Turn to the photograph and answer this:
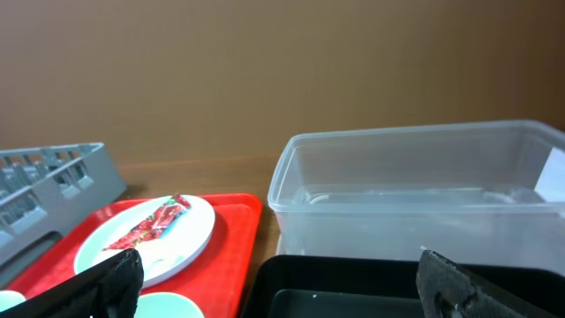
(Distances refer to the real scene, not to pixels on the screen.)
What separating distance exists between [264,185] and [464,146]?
0.31m

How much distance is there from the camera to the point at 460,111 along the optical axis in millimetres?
559

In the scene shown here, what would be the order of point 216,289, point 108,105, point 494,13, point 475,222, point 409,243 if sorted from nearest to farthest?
point 475,222 < point 409,243 < point 216,289 < point 494,13 < point 108,105

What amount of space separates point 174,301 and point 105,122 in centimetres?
55.0

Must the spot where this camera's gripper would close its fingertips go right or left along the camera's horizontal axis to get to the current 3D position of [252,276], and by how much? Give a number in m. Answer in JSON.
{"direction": "left", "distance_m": 0.030}

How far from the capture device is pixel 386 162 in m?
0.41

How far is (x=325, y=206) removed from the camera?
261 millimetres

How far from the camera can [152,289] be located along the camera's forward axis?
0.33 meters

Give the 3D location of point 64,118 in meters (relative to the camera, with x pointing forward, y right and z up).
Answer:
(0.670, -0.508, 0.093)

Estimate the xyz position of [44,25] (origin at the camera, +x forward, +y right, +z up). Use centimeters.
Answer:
(57.8, -47.9, 27.1)

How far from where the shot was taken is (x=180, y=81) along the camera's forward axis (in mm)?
596

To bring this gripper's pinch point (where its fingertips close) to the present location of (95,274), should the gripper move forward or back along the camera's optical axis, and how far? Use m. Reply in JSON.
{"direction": "back", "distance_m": 0.022}

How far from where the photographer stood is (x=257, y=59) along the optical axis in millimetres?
558

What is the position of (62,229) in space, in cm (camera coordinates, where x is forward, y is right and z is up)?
(43.8, -33.6, -11.0)

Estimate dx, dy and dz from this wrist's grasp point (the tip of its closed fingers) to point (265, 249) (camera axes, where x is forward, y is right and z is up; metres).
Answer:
(0.268, -0.018, -0.081)

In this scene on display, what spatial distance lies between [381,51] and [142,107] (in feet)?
1.68

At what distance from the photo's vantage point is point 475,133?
14.44 inches

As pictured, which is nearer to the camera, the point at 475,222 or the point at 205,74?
the point at 475,222

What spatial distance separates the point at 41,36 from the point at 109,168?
0.33 meters

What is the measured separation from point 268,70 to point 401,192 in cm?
33.3

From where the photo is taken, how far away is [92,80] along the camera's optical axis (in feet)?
2.03

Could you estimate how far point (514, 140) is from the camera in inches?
14.11

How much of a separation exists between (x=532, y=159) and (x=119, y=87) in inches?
28.59

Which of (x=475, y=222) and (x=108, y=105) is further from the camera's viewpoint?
(x=108, y=105)

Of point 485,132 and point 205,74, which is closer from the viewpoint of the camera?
point 485,132

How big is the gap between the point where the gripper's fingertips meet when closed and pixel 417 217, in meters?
0.19

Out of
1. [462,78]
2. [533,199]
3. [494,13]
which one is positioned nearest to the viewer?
[533,199]
